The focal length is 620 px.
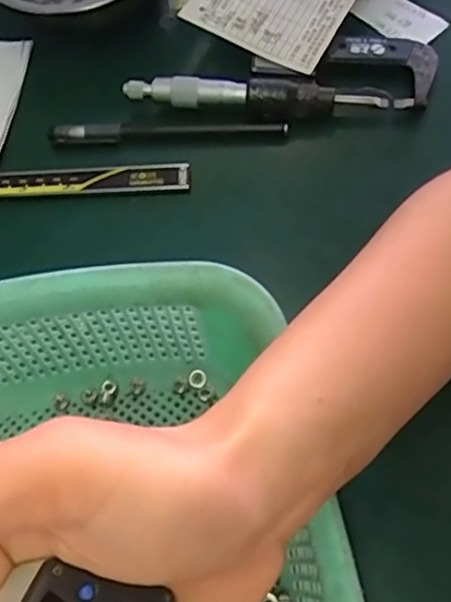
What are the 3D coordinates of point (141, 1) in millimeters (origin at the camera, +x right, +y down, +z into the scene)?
(-54, -194, 393)

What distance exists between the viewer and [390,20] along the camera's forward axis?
38.3 centimetres

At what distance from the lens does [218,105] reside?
35.9 centimetres

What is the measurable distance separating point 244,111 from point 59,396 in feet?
0.619

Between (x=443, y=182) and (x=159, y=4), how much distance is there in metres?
0.239

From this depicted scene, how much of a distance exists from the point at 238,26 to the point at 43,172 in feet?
0.473

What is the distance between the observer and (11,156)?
370mm

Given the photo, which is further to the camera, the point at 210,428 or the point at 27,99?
the point at 27,99

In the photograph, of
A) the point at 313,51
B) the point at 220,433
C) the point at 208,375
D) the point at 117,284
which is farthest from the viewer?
the point at 313,51

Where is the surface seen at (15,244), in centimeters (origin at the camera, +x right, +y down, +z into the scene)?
(-11.8, -3.2, 35.1)

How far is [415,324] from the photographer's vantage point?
220 mm

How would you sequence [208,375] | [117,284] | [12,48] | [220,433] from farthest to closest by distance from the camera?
[12,48], [208,375], [117,284], [220,433]

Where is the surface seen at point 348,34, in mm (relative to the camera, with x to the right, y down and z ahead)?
(75, -162, 368)

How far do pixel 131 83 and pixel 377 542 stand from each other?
10.95 inches

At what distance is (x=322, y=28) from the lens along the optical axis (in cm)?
35.7

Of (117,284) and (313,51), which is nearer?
(117,284)

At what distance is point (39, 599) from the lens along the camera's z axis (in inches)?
5.89

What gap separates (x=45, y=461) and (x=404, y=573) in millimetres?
212

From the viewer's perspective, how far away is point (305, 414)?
0.184 meters

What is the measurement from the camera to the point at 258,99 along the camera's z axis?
351 millimetres

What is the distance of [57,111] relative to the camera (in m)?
0.385

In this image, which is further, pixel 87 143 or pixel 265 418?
pixel 87 143

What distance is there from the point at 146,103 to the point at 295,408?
24.6 cm
